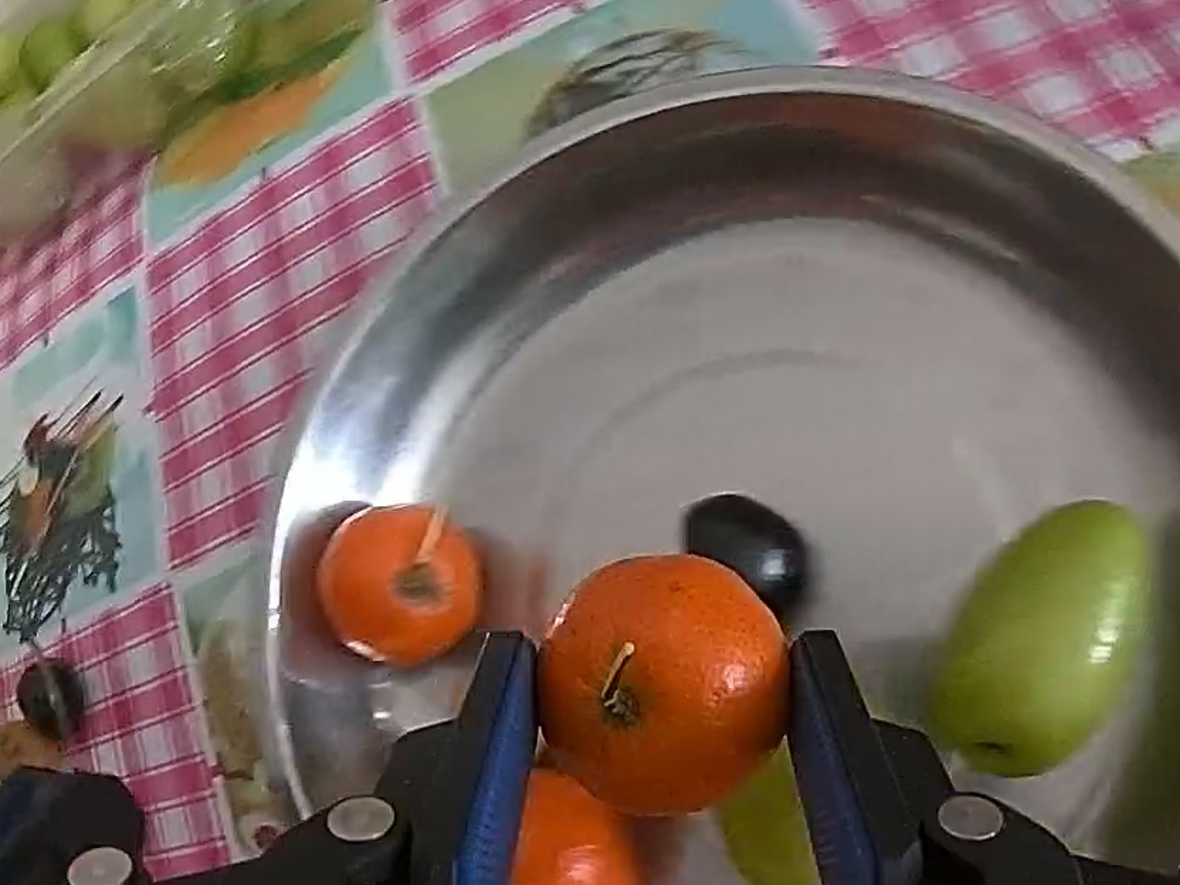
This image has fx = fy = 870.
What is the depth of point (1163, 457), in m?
0.168
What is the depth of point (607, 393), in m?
0.217
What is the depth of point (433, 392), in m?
0.219
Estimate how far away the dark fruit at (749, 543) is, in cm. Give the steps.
Actual size ≈ 2.9 cm
Edge pixels: (694, 504), (808, 586)
Size in the image = √((808 - 694)² + (586 - 504)²) = 140 px
Depth = focal length · actual size / size in the image = 870 · 2.9 / 140 = 18.0 cm
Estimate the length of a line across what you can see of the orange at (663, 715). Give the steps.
Actual size ≈ 3.7 cm
Edge pixels: (663, 555), (663, 813)
Size in the image = 813 - 555 = 258 px
